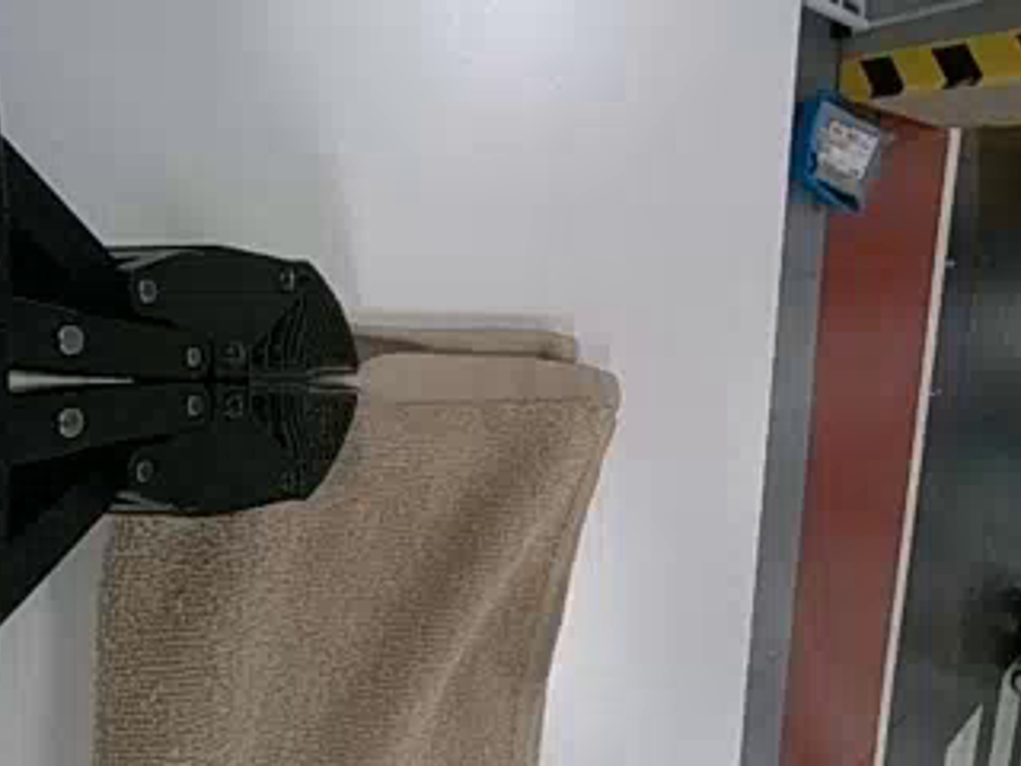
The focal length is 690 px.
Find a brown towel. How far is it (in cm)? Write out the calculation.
Pixel: (330, 627)
Opposite edges: (110, 548), (572, 548)
Apparent size = 572 - 110 = 462 px
True size: about 16.6 cm
Distance = focal length * true size / apparent size = 690 * 16.6 / 462 = 24.8 cm
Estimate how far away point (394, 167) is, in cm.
22.4
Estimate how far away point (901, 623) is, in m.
3.040
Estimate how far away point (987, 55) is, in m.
1.631
